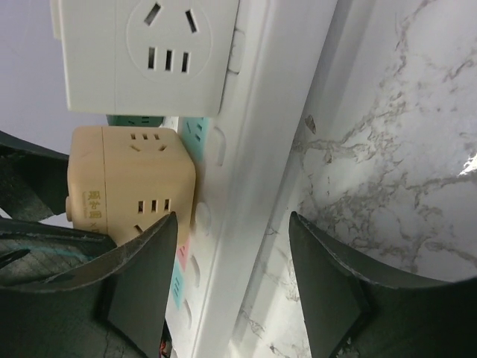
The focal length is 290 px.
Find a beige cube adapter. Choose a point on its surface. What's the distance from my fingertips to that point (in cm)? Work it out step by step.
Where the fingertips would meet: at (233, 220), depth ≈ 14.9 cm
Beige cube adapter: at (131, 174), depth ≈ 13.3 cm
Forward = object depth − fingertip depth = 13.3 − 14.9 = -1.6 cm
Right of the fingertips ≈ -4.6 cm
Down from the fingertips ≈ -2.3 cm
Total distance = √(forward² + right² + down²) = √((-1.6)² + (-4.6)² + (-2.3)²) = 5.4 cm
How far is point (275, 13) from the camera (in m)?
0.095
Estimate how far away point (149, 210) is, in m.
0.144
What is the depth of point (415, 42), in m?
0.092
